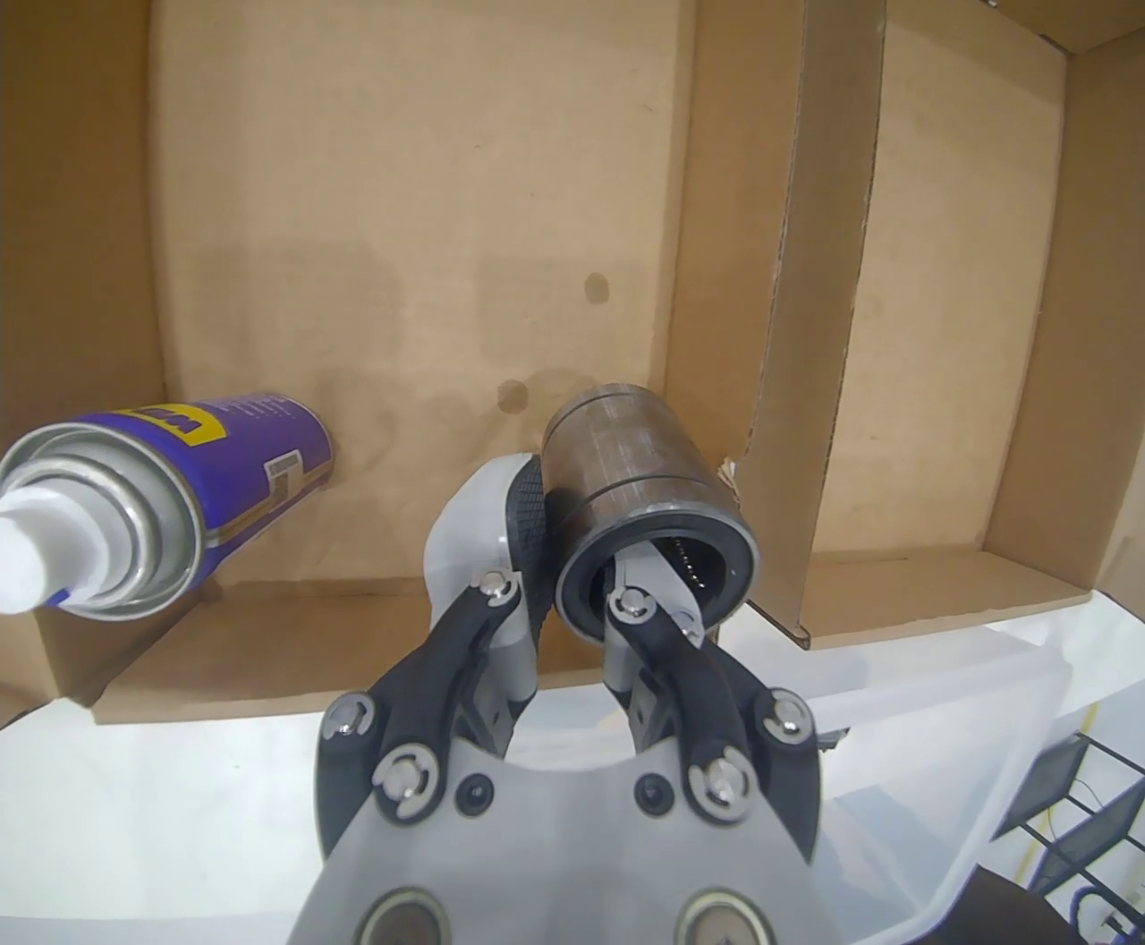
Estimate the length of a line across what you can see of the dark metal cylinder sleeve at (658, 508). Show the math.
Actual size ≈ 5.3 cm
Endpoints: (546, 517), (739, 503)
Size in the image = √((739 - 546)² + (517 - 503)²) = 194 px
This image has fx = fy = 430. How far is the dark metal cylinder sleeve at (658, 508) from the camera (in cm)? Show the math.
Depth = focal length × actual size / size in the image = 430 × 5.3 / 194 = 11.7 cm
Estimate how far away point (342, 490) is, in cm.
17.9
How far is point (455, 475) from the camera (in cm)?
18.8
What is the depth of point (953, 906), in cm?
79.1
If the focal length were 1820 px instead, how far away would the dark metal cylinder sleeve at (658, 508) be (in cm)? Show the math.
Depth = focal length × actual size / size in the image = 1820 × 5.3 / 194 = 49.7 cm
